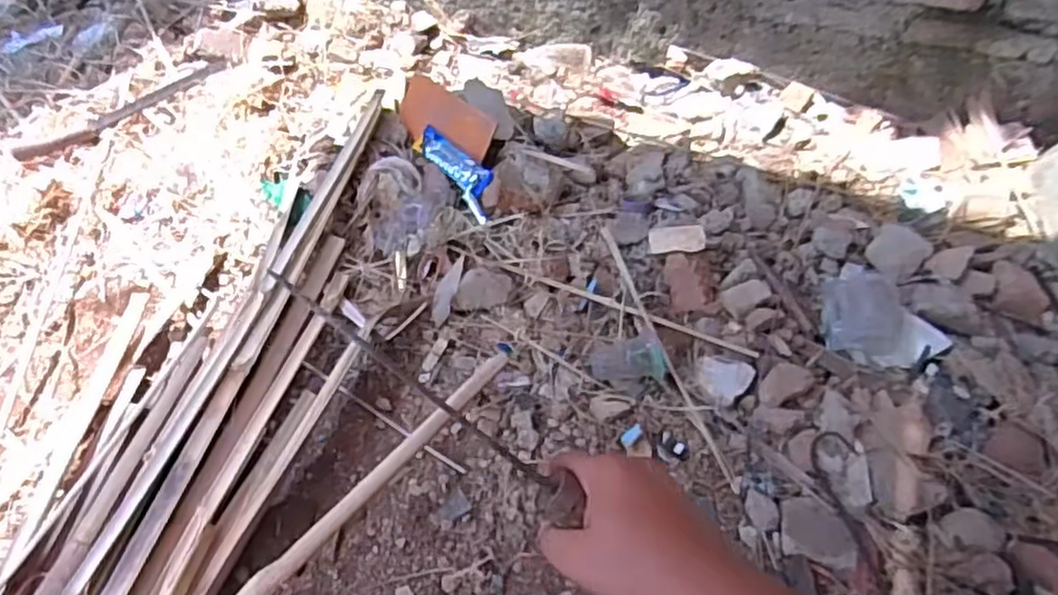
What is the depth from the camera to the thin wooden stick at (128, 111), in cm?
123.4
